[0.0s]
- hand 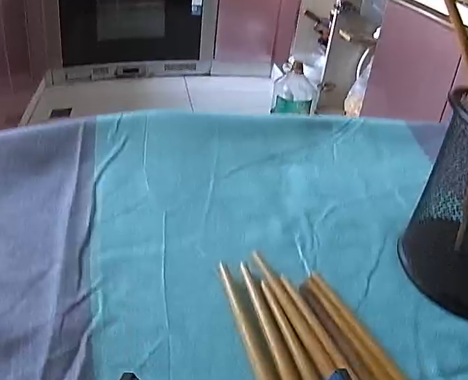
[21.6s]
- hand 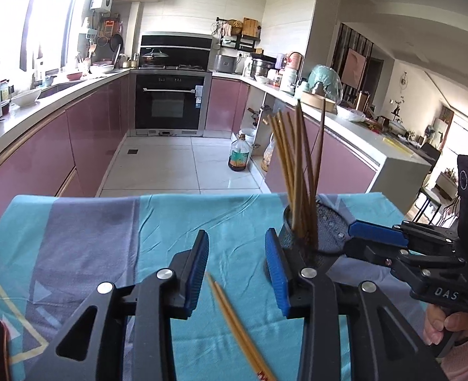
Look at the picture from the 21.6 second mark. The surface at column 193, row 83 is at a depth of 6 ft.
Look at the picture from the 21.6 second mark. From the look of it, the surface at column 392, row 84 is 10 ft from the camera.
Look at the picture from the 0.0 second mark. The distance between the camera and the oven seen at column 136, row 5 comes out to 7 ft.
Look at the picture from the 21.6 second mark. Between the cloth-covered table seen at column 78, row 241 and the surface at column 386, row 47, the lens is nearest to the cloth-covered table seen at column 78, row 241.
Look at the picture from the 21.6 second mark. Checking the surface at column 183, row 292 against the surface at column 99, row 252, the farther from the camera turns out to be the surface at column 99, row 252.
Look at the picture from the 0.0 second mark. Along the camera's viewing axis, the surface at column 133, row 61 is 8 ft out.
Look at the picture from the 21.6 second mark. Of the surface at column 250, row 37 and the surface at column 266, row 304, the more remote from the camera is the surface at column 250, row 37.
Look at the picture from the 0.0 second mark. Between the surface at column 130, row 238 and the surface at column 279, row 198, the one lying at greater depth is the surface at column 279, row 198.
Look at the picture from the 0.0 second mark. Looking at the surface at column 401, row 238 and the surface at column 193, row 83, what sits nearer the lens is the surface at column 401, row 238.
